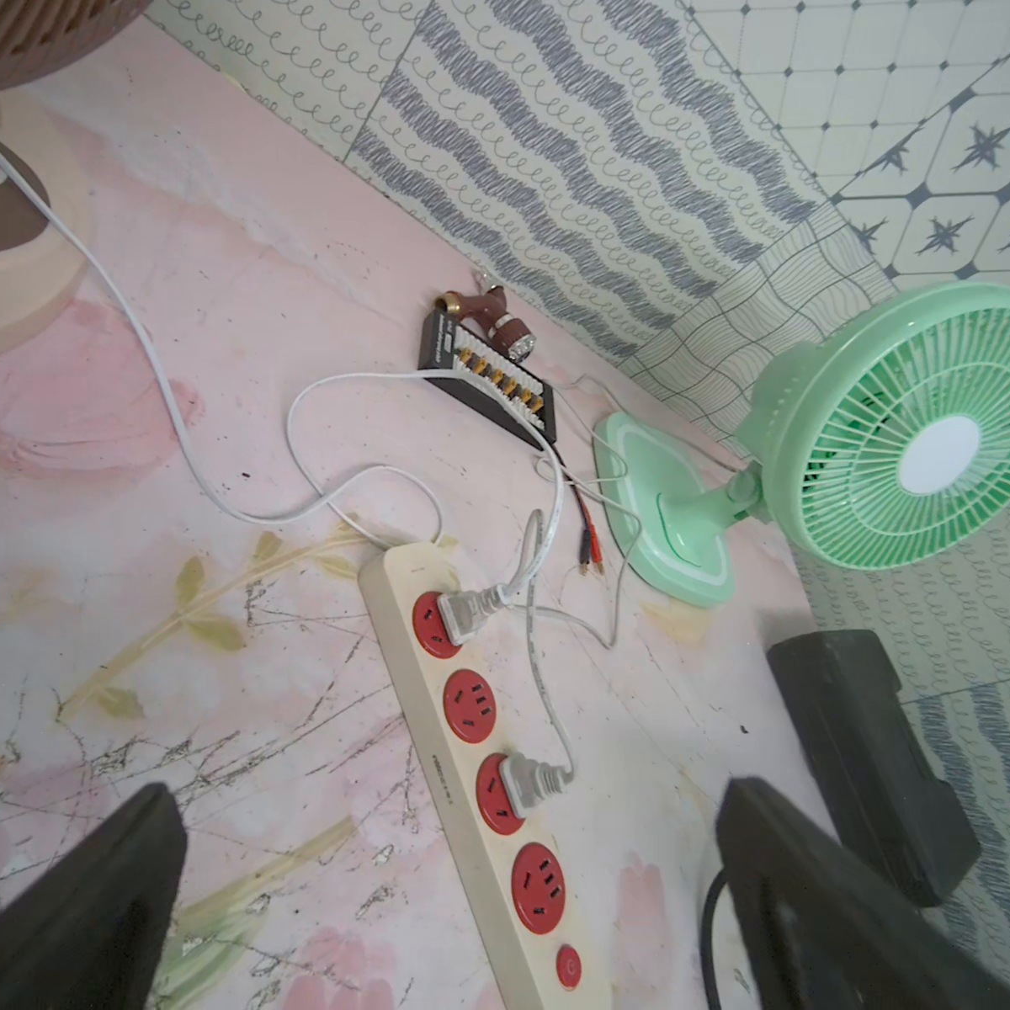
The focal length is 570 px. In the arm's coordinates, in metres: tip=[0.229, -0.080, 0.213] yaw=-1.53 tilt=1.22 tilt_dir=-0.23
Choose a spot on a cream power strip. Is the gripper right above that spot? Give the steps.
Cream power strip: pixel (544, 955)
Spot straight below the gripper: (154, 899)
Gap right in the picture: about 0.182 m
Gap up in the picture: about -0.016 m
Picture right, in the arm's axes = (cos(yaw), sin(yaw)) = (cos(-1.53), sin(-1.53)) = (0.041, -0.999)
Picture up, in the arm's axes = (-sin(yaw), cos(yaw)) = (0.999, 0.041)
Move = gap right * picture right + gap up * picture up = 0.182 * (0.041, -0.999) + (-0.016) * (0.999, 0.041) = (-0.009, -0.182) m
New position = tip + move = (0.229, -0.080) + (-0.009, -0.182) = (0.220, -0.262) m
Distance to move = sqrt((-0.009)^2 + (-0.182)^2) = 0.182 m
Lined up (within 0.02 m)? 0.182 >= 0.02, so no
